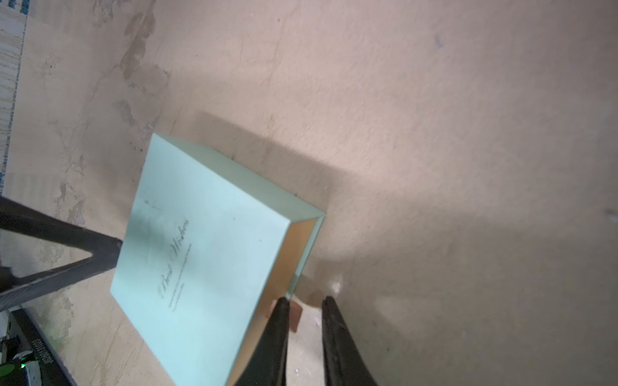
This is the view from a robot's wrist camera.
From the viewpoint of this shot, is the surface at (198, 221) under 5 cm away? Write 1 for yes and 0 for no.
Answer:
0
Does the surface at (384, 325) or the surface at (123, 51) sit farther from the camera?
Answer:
The surface at (123, 51)
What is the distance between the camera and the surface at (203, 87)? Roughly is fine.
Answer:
15 cm
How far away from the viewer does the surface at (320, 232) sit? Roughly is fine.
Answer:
11 cm
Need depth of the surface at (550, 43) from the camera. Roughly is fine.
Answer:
8 cm
